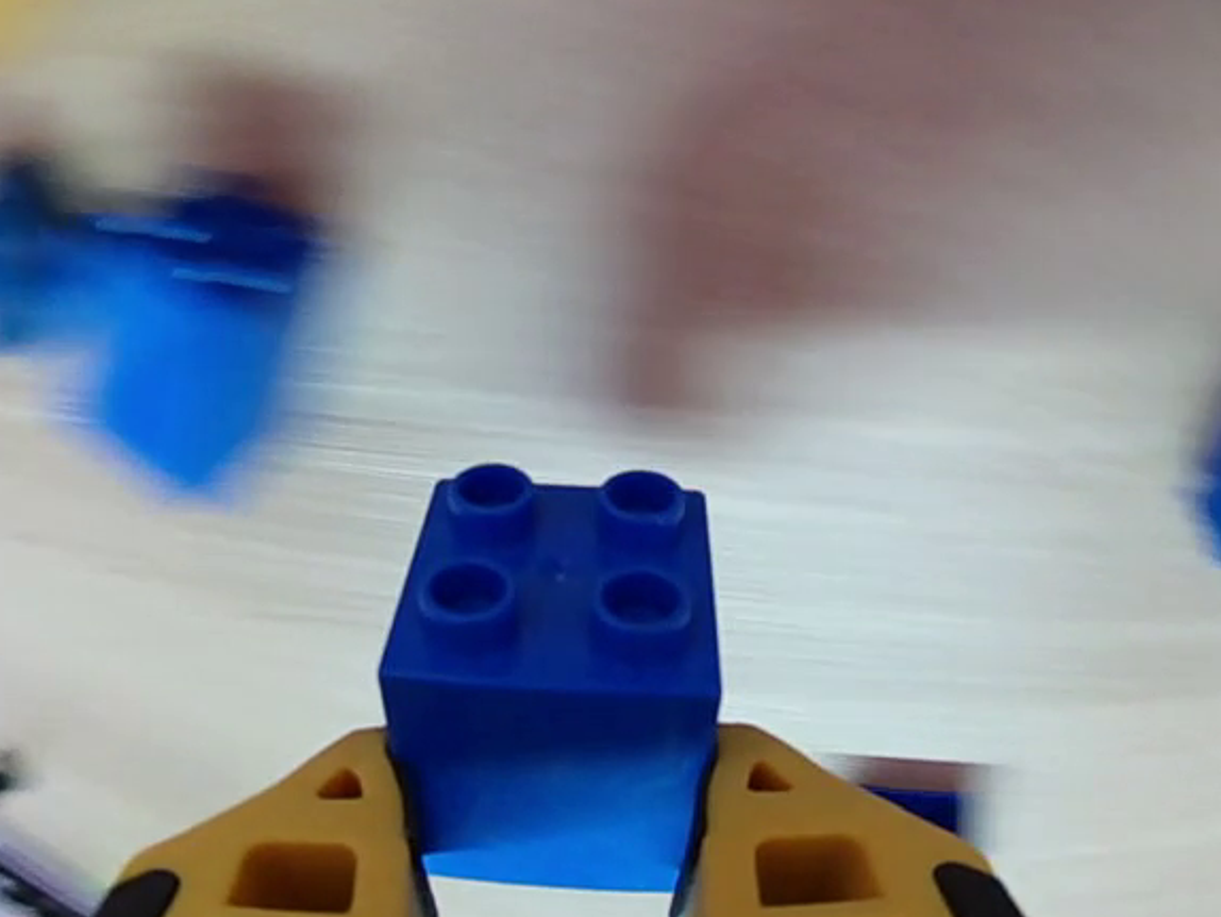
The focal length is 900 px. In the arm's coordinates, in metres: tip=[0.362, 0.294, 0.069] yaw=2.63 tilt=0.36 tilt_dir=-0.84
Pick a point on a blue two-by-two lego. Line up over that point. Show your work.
Blue two-by-two lego: at (554, 637)
Where the gripper would land: (562, 784)
Error right in the image ≈ -0.001 m
Error up in the image ≈ 0.024 m
Image right, in the arm's axes = (cos(yaw), sin(yaw)) = (cos(2.63), sin(2.63)) = (-0.872, 0.490)
Image up, in the arm's axes = (-sin(yaw), cos(yaw)) = (-0.490, -0.872)
Move = error right × image right + error up × image up = -0.001 × (-0.872, 0.490) + 0.024 × (-0.490, -0.872) = (-0.011, -0.021) m
New position = tip + move = (0.362, 0.294) + (-0.011, -0.021) = (0.351, 0.273) m
Distance to move = √((-0.011)² + (-0.021)²) = 0.024 m
Lined up before the move (within 0.02 m)? 0.024 ≥ 0.02, so no
